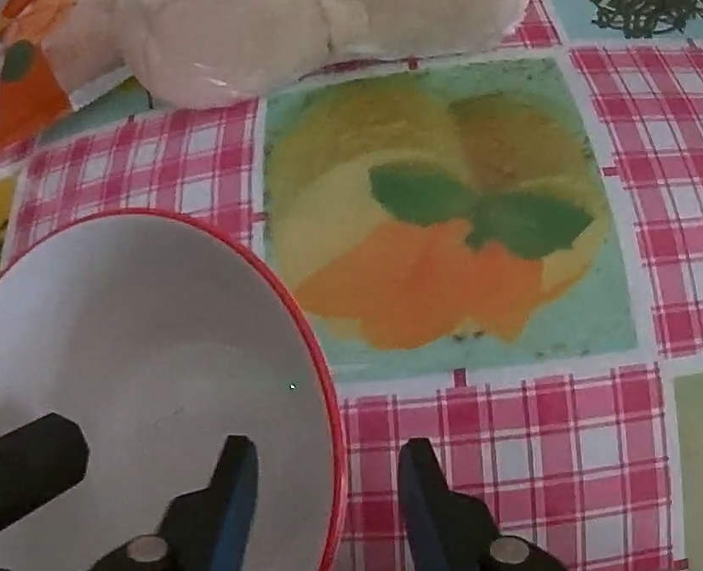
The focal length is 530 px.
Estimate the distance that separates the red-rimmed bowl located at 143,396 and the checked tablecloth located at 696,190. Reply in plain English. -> Taking depth into account, the red-rimmed bowl located at 143,396 and the checked tablecloth located at 696,190 are 19.3 cm apart.
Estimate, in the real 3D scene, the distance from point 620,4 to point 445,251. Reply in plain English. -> The distance from point 620,4 to point 445,251 is 14.4 cm.
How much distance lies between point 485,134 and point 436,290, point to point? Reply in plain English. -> Measured point to point, point 485,134 and point 436,290 are 5.8 cm apart.
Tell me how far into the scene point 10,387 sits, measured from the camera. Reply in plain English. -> Along the camera's viewing axis, point 10,387 is 12.0 cm out.
